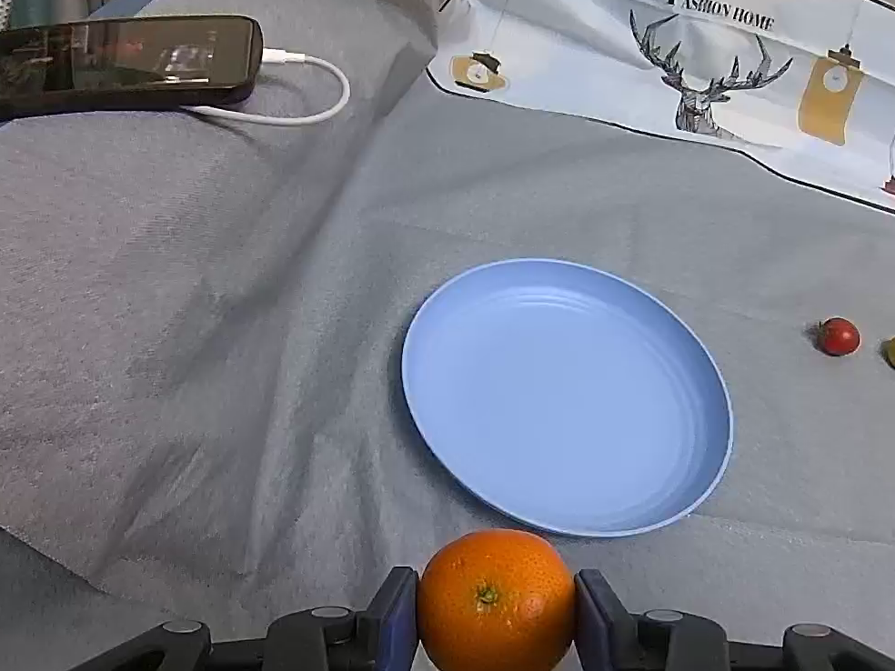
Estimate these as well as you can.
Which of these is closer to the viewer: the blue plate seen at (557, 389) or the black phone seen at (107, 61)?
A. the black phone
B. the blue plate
A. the black phone
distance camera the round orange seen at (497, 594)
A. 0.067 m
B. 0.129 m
B. 0.129 m
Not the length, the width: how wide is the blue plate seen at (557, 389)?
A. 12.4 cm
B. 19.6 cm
B. 19.6 cm
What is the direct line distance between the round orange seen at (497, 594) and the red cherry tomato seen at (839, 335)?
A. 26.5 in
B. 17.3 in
B. 17.3 in
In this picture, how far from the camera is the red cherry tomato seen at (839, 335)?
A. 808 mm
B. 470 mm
B. 470 mm
